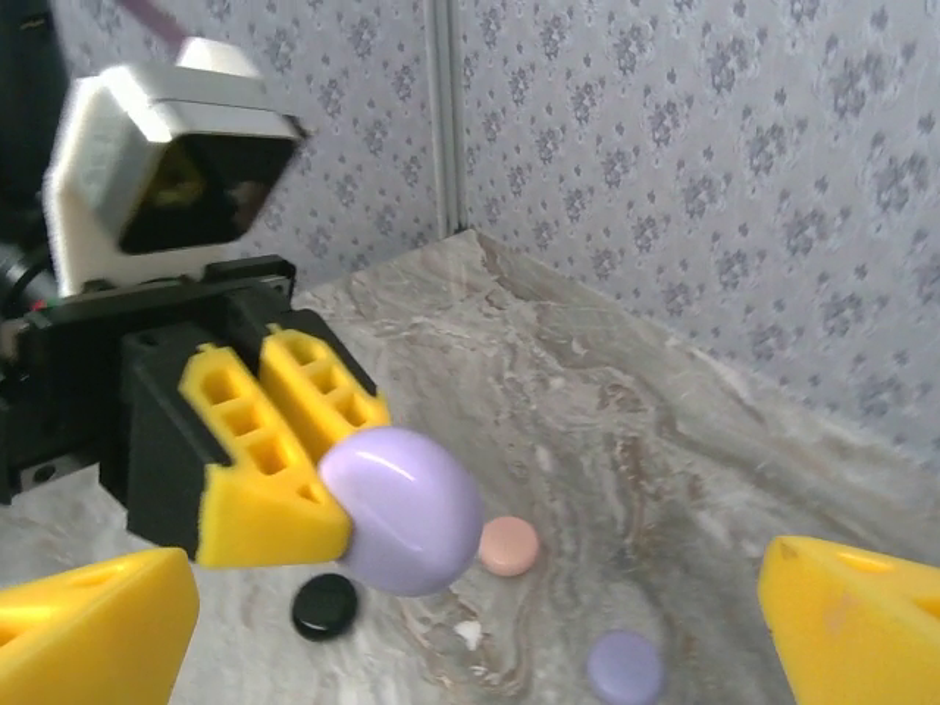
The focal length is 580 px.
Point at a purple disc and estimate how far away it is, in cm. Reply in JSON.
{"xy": [627, 664], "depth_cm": 37.4}
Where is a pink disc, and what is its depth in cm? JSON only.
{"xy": [510, 545], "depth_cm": 44.9}
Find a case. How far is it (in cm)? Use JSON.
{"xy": [400, 507], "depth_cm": 14.6}
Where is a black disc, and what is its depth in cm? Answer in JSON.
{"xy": [325, 605], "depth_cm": 41.5}
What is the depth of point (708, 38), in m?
0.545
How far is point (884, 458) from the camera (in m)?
0.529
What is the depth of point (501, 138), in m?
0.830
